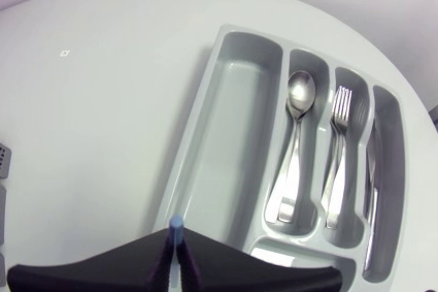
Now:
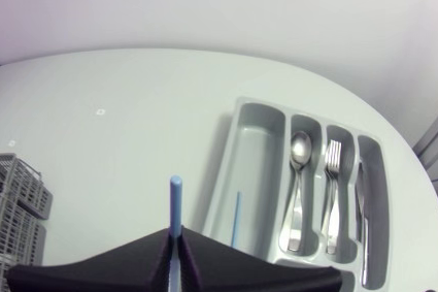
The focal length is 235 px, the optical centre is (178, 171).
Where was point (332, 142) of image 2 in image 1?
[341, 89]
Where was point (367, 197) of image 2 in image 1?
[378, 163]
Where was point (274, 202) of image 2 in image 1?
[263, 159]
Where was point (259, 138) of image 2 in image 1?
[248, 76]
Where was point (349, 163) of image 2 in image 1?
[361, 117]
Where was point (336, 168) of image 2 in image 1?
[344, 121]
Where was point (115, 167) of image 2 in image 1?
[74, 114]
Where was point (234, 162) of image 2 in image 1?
[215, 104]
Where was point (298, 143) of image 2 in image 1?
[298, 85]
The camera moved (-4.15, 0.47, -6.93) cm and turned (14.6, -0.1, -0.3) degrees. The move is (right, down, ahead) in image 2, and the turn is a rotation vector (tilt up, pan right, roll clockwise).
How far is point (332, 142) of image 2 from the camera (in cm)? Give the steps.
Match in image 1: (341, 89)
Lens distortion: too large to triangulate
Estimated depth ~ 34.6 cm
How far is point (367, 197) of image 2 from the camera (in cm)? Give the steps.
Match in image 1: (378, 163)
Lens distortion: too large to triangulate
Estimated depth ~ 30.4 cm
